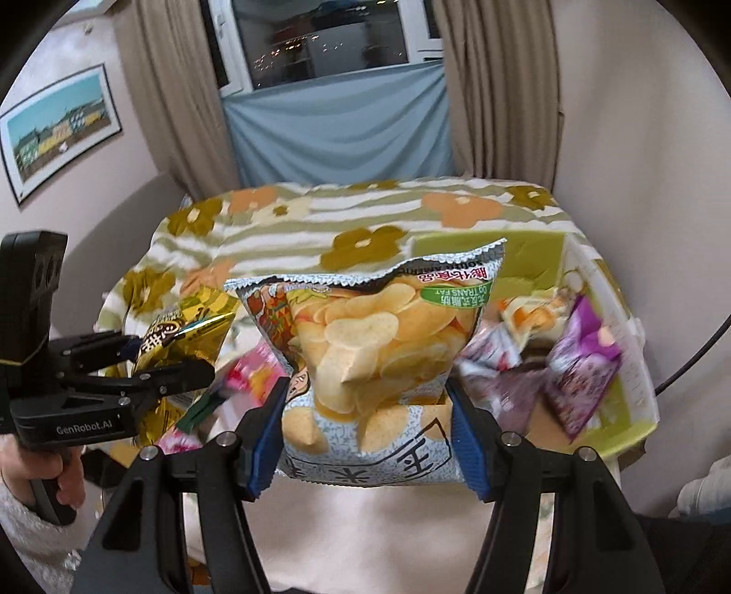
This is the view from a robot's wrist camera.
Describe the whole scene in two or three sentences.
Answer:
A gripper with blue pads holds a puffed snack bag over a pale surface, while a second black gripper on the left, held by a person's hand, grips a shiny gold packet. An open yellow-green box with more colorful packets sits on the right. Behind them are a bed with a striped floral cover, a window with curtains, and a framed picture on the wall.
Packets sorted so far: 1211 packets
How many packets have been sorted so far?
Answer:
1211 packets
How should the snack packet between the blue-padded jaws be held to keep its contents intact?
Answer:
Gently, without squeezing hard
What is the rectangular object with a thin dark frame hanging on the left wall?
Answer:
It is a framed picture.
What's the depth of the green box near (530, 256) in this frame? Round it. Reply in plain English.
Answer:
Measured from the camera, the green box near (530, 256) is 36 centimetres away.
